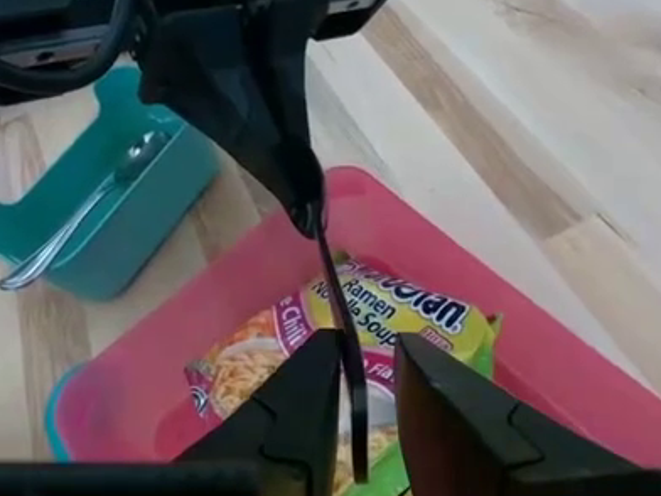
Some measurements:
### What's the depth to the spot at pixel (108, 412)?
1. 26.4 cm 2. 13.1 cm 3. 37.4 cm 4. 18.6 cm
1.

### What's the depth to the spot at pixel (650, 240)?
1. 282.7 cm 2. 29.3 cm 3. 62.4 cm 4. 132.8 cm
2.

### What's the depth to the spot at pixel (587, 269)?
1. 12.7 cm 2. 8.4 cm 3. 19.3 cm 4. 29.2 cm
4.

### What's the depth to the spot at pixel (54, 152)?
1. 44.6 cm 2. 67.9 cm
1.

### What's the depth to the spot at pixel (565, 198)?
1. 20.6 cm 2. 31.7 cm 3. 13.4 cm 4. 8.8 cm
2.

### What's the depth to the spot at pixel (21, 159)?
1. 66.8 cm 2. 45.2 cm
2.

